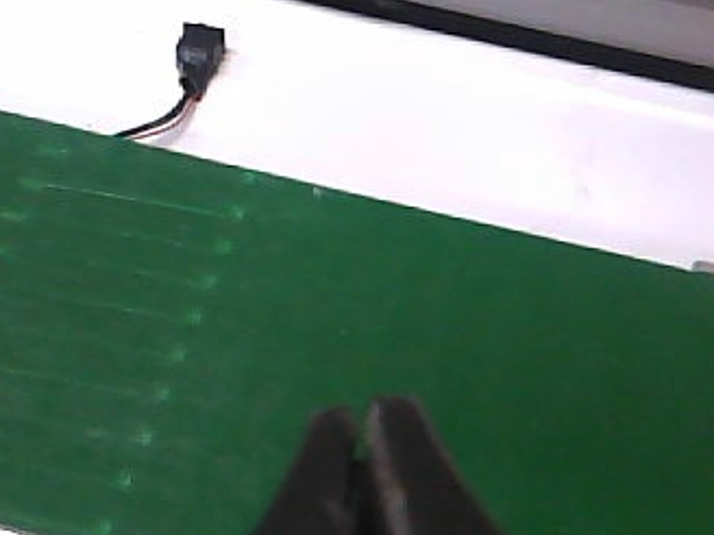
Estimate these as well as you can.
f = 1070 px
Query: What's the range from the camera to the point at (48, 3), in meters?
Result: ~0.535 m
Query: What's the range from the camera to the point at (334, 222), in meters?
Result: ~0.373 m
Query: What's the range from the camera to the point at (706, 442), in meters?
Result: ~0.333 m
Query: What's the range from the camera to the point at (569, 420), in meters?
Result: ~0.335 m
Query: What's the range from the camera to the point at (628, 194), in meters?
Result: ~0.482 m
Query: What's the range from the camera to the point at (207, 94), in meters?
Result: ~0.504 m
